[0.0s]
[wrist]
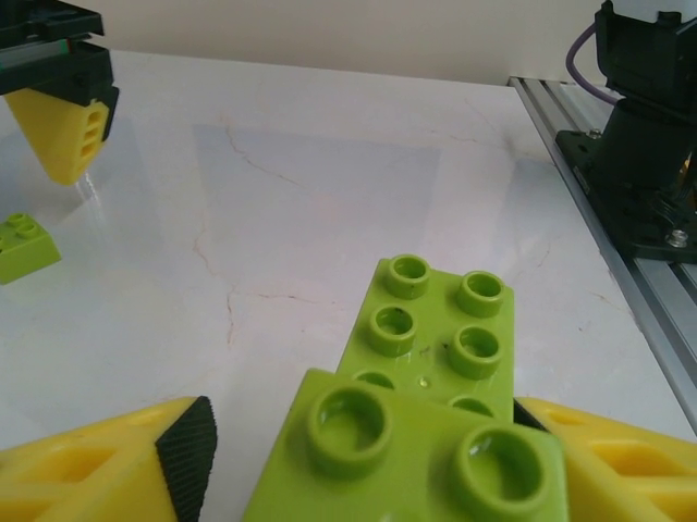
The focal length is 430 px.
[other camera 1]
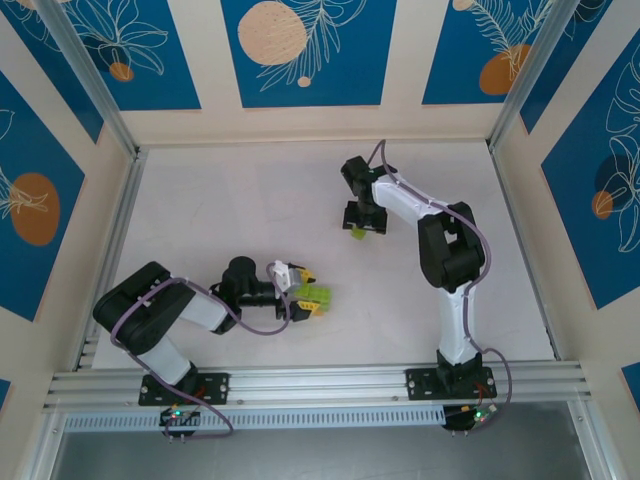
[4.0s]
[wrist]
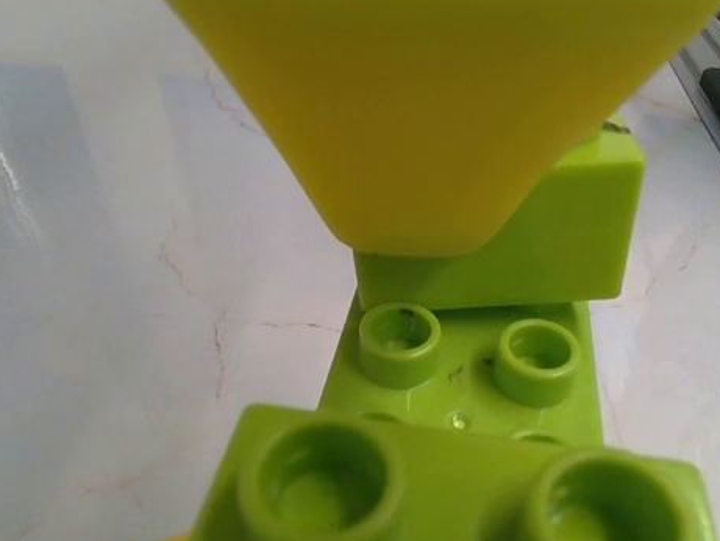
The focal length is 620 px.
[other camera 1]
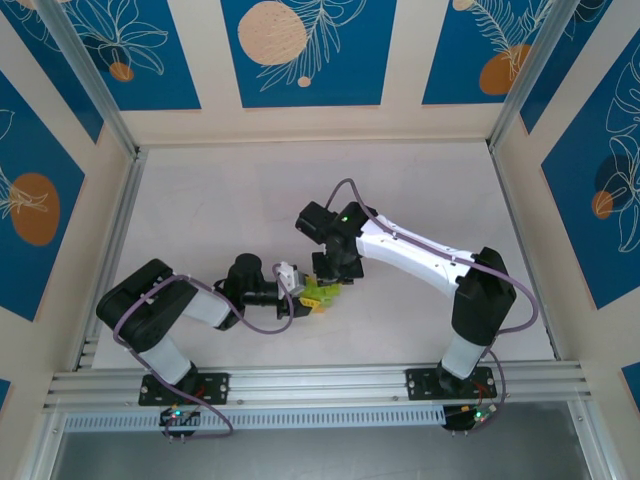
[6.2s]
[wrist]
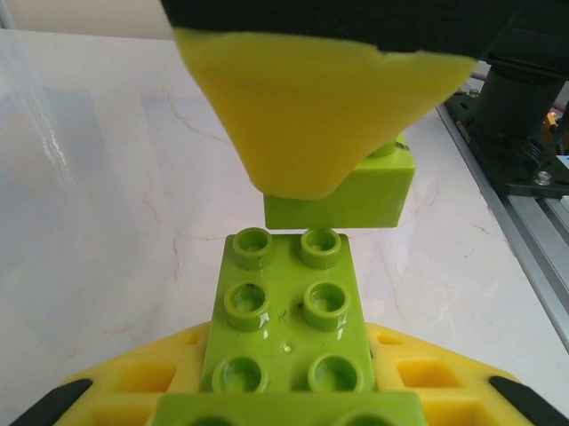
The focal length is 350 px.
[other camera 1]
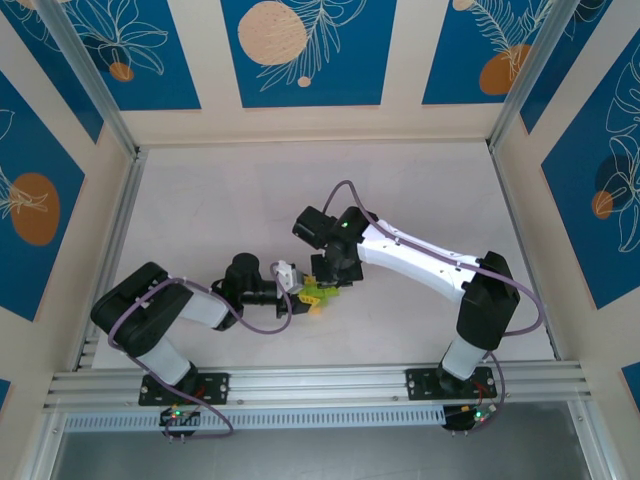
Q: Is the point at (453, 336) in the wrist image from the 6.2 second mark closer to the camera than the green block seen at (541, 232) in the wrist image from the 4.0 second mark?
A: No.
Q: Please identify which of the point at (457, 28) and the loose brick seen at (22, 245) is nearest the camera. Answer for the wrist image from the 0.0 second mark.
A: The loose brick seen at (22, 245).
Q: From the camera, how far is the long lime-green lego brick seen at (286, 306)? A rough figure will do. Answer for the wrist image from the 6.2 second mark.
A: 0.07 m.
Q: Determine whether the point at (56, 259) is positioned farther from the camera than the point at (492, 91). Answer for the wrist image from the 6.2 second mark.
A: No.
